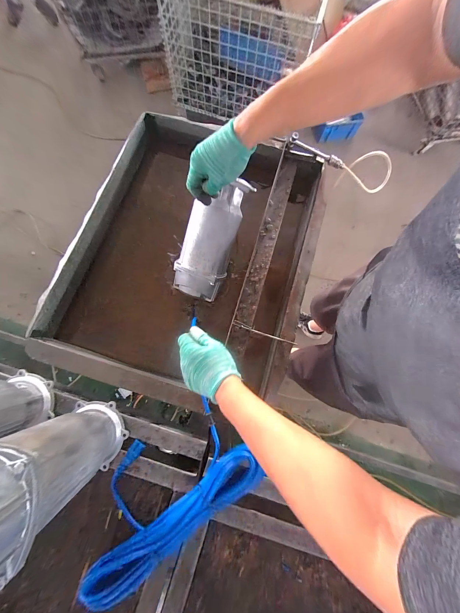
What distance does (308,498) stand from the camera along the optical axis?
0.803 ft

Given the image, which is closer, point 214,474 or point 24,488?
point 24,488

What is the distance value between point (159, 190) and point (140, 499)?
33.82 inches

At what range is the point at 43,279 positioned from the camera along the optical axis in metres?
1.344

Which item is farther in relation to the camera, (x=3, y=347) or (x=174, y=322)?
(x=3, y=347)

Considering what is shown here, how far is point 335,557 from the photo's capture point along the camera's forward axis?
0.688 feet

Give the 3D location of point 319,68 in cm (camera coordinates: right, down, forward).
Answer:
(11.4, -30.4, 28.2)

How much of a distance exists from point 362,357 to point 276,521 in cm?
36.5

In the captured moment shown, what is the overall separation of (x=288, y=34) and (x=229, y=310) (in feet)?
5.064

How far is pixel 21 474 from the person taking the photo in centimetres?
23.7

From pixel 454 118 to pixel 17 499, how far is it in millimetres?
2488

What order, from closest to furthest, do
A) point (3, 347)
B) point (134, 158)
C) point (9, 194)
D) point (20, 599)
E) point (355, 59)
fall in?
1. point (355, 59)
2. point (20, 599)
3. point (134, 158)
4. point (3, 347)
5. point (9, 194)

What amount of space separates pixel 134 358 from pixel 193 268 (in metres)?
0.293

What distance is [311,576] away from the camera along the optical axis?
0.425 meters

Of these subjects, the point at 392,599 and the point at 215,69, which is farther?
the point at 215,69

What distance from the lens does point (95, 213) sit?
23.60 inches

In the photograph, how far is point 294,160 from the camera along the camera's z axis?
63.6 cm

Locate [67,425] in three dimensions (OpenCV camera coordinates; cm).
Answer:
(-25.2, 18.5, 34.4)

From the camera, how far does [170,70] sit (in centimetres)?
139.6

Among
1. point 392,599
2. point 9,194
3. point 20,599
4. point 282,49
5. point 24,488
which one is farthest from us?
point 9,194

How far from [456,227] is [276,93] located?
267mm

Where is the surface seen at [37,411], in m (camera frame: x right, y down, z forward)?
(-0.387, 0.210, 0.444)

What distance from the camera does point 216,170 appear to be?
0.365m
